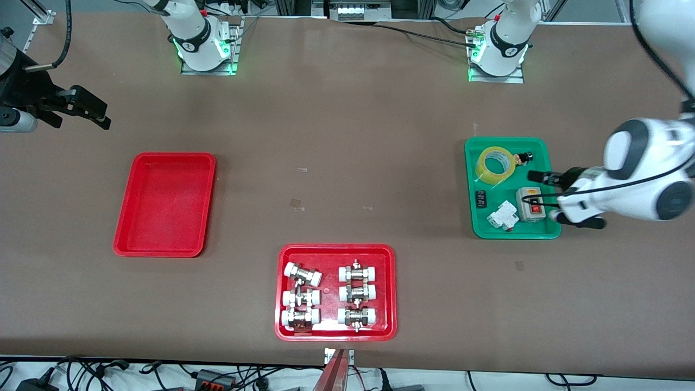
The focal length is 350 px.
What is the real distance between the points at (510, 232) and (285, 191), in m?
0.695
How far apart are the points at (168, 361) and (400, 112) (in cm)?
102.9
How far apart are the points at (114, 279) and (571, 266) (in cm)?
134.2
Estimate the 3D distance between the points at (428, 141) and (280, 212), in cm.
53.6
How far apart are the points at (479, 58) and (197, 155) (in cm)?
101.5
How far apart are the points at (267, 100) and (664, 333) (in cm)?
139.1
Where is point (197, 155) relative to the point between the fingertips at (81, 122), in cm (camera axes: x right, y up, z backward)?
0.8, -0.5, -48.3
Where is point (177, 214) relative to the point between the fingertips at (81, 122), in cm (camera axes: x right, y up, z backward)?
-3.8, -19.4, -44.4
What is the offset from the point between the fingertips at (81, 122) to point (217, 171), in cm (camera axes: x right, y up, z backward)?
7.0, -5.6, -49.0
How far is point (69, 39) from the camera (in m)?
1.316
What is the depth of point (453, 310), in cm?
100.5
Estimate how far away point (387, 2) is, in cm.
226.2
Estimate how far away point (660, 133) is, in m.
0.588
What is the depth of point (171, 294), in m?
1.023
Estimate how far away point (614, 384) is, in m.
0.950
